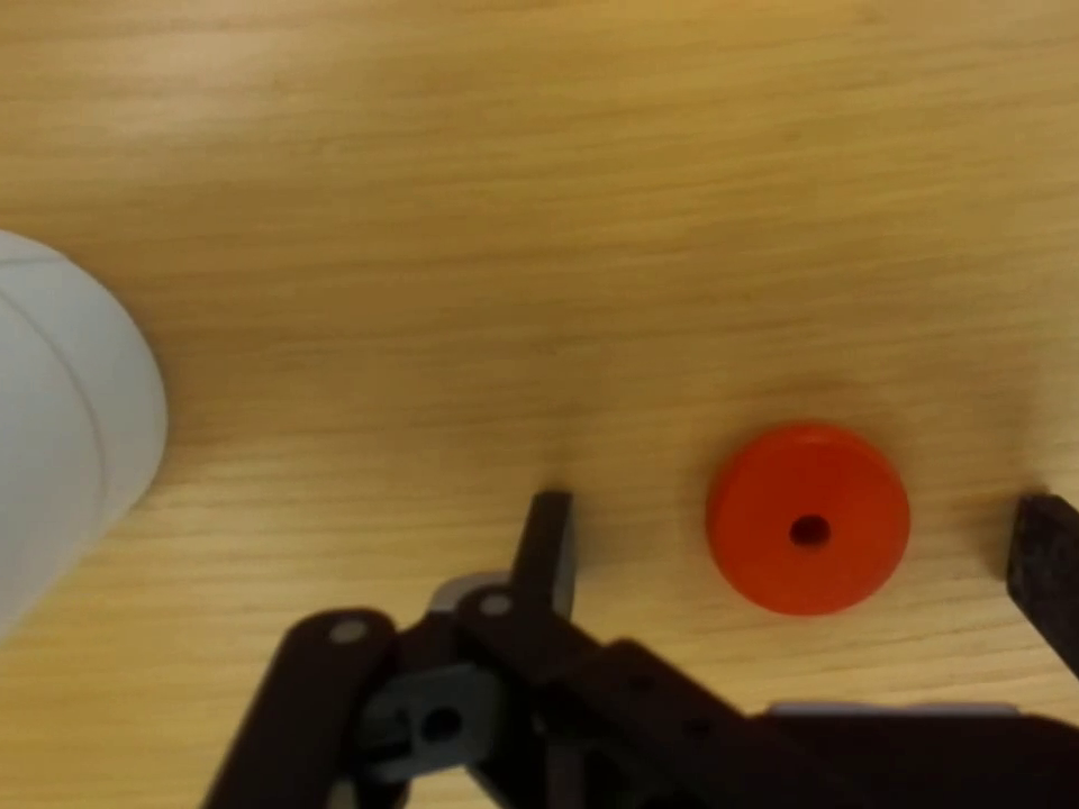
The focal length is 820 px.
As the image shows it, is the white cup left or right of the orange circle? left
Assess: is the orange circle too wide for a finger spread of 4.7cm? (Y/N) N.
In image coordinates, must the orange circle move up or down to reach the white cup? up
